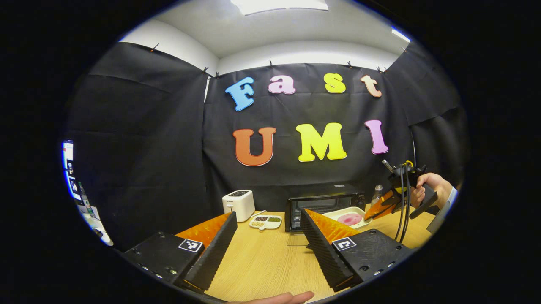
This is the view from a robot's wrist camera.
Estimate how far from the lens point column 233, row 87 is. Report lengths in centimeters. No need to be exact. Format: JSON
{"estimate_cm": 96}
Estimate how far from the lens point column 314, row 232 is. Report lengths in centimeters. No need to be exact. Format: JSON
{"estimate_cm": 9}
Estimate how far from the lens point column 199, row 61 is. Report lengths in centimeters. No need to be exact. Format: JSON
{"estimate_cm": 114}
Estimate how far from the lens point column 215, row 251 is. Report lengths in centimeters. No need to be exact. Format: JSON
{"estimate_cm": 7}
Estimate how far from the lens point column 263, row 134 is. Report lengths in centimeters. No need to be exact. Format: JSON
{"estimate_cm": 90}
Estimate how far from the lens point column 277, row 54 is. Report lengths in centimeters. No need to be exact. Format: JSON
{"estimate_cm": 127}
